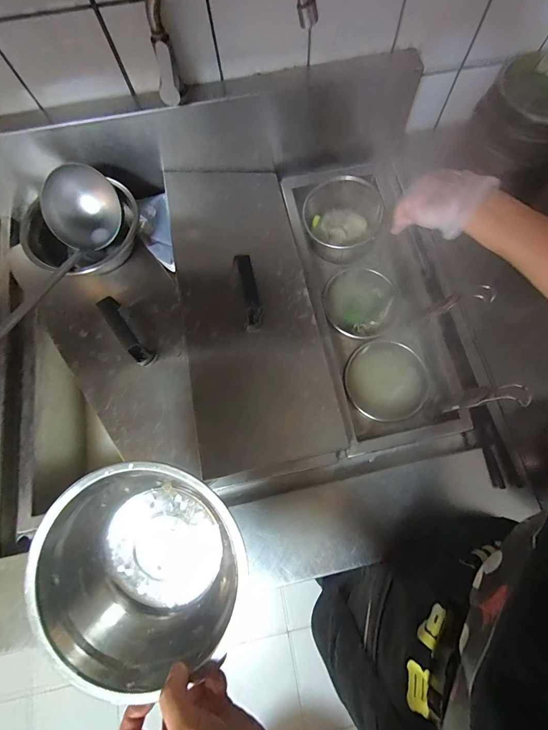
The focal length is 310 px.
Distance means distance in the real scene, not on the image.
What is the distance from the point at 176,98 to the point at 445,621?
29.68 inches

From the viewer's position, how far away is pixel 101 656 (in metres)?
0.30

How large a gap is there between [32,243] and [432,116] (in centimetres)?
81.4

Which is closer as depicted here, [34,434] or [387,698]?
[387,698]

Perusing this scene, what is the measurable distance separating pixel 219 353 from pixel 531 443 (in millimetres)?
560

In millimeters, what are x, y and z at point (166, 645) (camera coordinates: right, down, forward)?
(-100, 264, 300)

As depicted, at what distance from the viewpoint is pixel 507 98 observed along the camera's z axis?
530 mm

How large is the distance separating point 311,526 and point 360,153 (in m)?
0.71

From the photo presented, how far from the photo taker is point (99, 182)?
0.57 m

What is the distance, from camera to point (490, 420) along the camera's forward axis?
0.50 m

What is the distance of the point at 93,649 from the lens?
11.70 inches

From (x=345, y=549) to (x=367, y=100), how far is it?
0.78m

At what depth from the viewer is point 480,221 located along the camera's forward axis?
14.77 inches

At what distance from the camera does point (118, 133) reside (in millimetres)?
583

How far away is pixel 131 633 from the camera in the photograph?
31.0cm

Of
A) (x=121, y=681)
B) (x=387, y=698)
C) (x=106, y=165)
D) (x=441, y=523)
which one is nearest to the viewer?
(x=121, y=681)

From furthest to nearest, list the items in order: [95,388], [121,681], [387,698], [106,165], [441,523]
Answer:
[106,165] → [95,388] → [441,523] → [387,698] → [121,681]

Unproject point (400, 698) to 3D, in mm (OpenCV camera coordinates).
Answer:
(126, 332, 304)

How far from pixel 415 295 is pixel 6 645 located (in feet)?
2.87

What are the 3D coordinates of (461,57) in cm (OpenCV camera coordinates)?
(34.0, -55.6, 55.3)

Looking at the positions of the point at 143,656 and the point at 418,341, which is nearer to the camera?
the point at 143,656

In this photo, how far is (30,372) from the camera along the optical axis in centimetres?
59.1

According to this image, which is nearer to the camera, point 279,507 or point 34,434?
point 279,507
